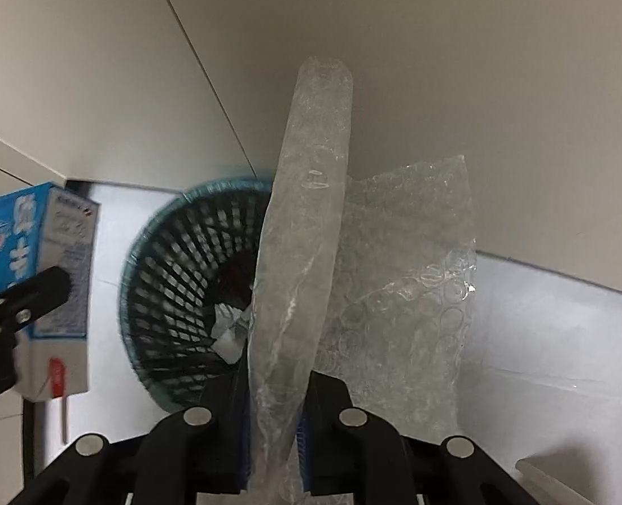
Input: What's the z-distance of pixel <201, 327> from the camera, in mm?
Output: about 525 mm
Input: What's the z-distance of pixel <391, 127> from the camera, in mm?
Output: about 247 mm
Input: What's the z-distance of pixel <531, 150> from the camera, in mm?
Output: about 216 mm
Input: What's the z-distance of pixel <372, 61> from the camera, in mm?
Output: about 180 mm
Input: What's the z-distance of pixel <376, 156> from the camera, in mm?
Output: about 298 mm
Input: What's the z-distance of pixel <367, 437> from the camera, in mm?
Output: about 69 mm
